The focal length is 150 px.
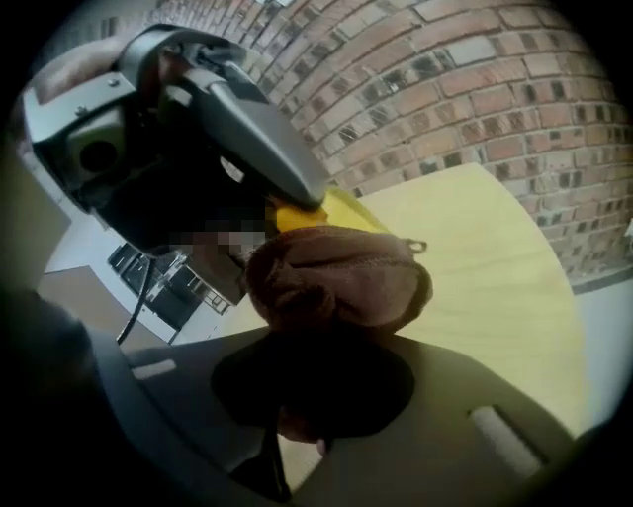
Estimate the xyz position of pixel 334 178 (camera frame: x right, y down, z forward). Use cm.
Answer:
(6.3, -23.8, 48.7)

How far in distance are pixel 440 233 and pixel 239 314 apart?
470 millimetres

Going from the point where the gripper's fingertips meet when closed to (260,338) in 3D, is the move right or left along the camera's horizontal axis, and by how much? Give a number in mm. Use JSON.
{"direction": "left", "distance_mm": 26}

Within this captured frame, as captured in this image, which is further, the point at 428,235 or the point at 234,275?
the point at 234,275

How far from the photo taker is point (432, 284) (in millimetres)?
141

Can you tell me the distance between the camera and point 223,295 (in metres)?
1.619

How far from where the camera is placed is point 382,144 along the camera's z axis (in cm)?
34.0

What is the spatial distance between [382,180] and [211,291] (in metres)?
3.481

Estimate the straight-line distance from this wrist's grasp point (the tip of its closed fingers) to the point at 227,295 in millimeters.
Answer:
1966

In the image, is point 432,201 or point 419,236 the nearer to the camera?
point 419,236

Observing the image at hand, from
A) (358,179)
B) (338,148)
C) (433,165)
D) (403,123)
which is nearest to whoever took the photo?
(403,123)

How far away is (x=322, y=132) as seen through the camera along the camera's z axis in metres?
0.389

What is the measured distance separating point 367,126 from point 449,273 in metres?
0.403

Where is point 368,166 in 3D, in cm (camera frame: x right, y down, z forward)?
(15.6, -24.4, 40.5)

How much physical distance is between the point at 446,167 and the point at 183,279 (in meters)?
4.932

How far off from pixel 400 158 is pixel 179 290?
5015 mm

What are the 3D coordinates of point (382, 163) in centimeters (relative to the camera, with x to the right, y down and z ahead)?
(19.0, -24.3, 37.9)

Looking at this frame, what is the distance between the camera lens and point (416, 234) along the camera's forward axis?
0.698 feet

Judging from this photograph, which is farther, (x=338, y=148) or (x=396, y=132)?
(x=338, y=148)

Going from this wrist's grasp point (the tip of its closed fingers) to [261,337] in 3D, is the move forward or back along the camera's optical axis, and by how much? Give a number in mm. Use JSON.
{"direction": "back", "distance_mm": 28}

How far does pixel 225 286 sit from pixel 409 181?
6.482ft

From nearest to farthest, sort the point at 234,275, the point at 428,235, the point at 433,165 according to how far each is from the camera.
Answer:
the point at 428,235 → the point at 433,165 → the point at 234,275

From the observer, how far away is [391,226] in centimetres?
27.0

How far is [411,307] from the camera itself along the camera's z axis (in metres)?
0.137

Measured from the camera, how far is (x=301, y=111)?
36.3cm

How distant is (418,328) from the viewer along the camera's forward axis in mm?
118

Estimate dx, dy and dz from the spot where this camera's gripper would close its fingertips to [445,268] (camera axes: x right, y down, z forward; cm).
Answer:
(15.8, -2.8, 3.6)
